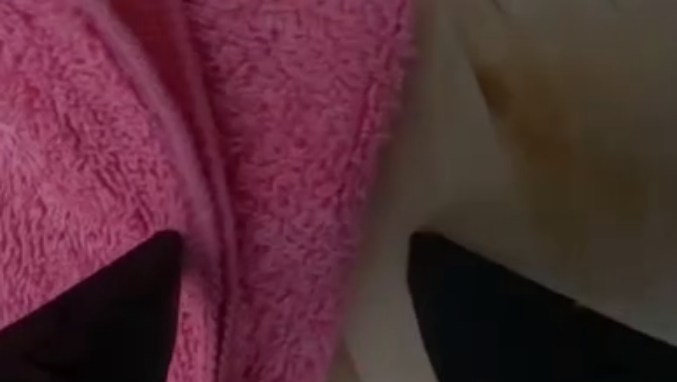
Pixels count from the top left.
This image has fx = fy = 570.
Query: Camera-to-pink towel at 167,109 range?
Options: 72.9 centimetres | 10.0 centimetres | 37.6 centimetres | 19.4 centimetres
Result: 10.0 centimetres
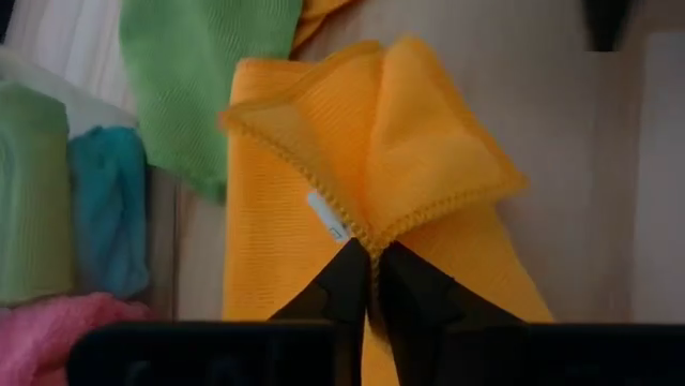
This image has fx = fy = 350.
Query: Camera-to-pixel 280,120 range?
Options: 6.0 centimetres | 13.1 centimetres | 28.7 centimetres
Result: 13.1 centimetres
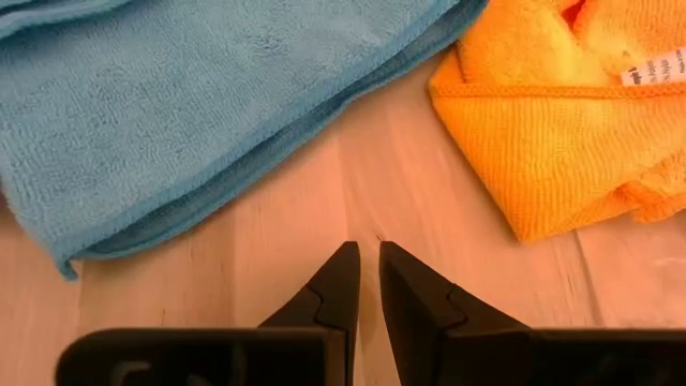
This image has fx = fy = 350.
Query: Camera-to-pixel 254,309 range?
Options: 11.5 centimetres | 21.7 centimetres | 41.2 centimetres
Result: 11.5 centimetres
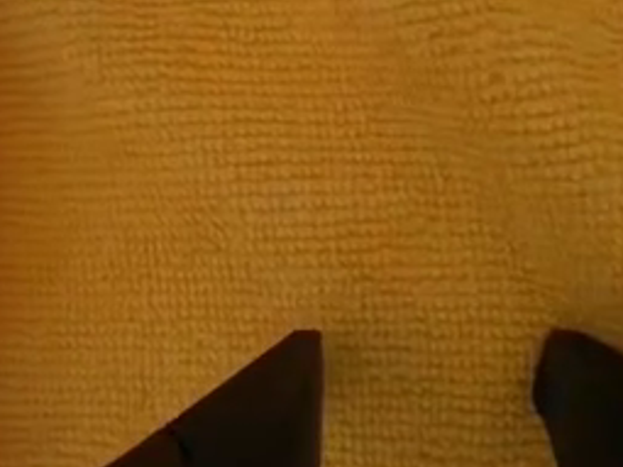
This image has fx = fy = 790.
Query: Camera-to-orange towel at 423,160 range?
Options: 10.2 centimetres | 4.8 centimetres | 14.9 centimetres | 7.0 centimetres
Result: 10.2 centimetres
